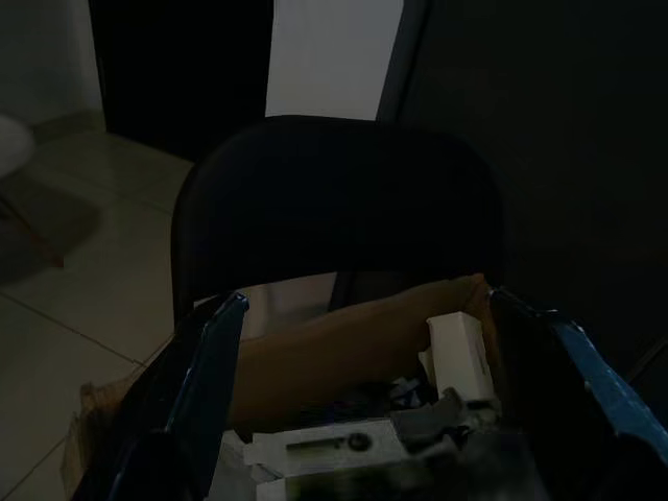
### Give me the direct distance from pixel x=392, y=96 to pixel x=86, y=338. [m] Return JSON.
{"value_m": 0.846}

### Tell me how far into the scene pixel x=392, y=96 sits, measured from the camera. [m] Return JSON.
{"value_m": 0.547}

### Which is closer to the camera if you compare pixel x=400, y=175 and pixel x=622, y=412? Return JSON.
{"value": "pixel x=622, y=412"}

